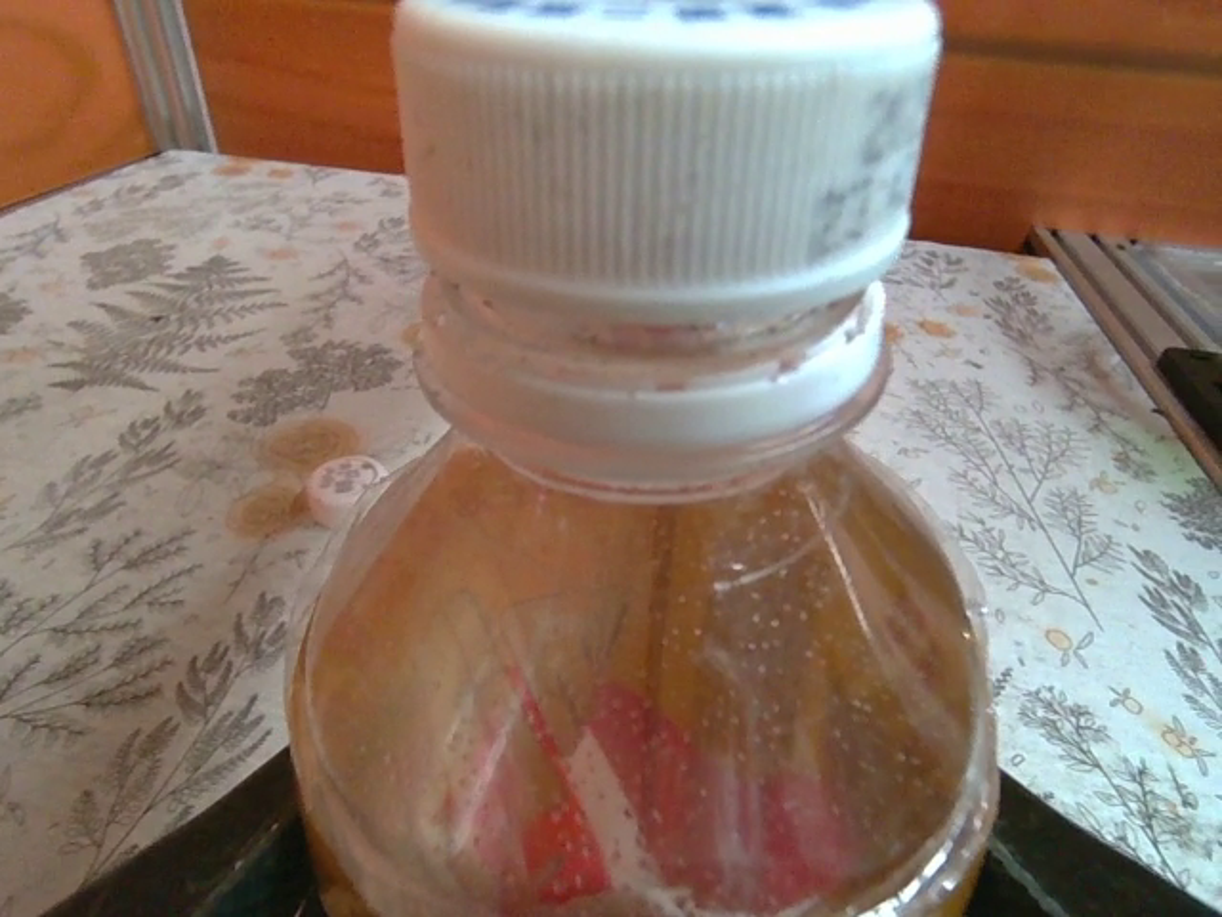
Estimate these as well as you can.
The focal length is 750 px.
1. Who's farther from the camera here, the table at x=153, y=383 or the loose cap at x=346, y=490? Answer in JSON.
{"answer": "table"}
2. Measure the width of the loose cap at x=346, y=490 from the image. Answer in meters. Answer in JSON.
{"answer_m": 0.029}
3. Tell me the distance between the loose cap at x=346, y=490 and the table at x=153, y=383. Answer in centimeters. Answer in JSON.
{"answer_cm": 14.1}
